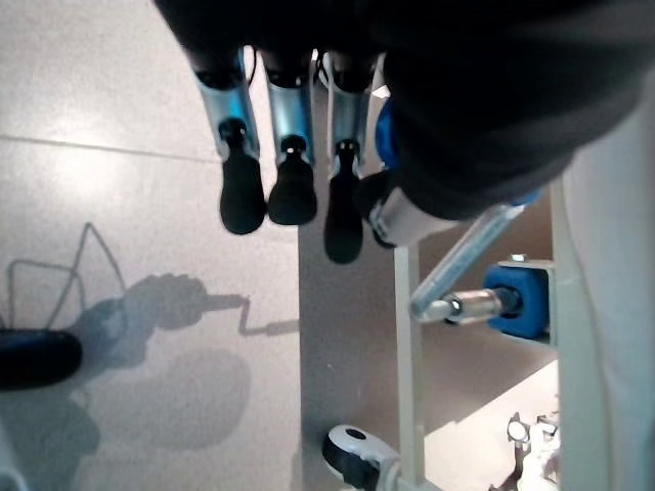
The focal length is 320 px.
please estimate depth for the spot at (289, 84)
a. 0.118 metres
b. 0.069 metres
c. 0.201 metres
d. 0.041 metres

a

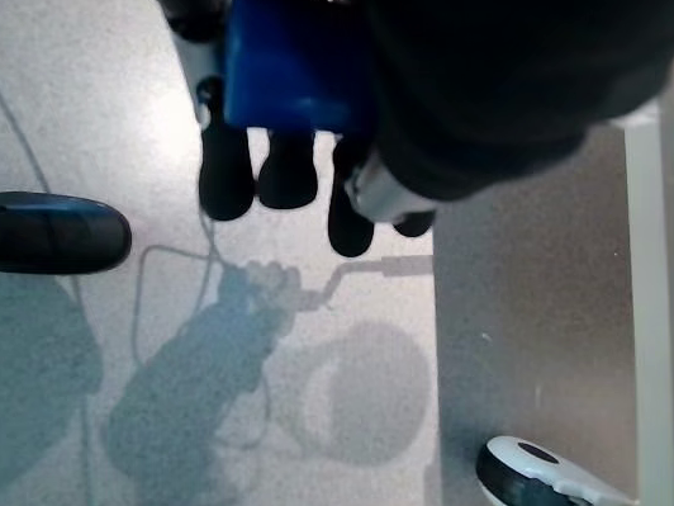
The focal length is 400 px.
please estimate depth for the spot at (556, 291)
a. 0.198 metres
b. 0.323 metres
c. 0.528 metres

c

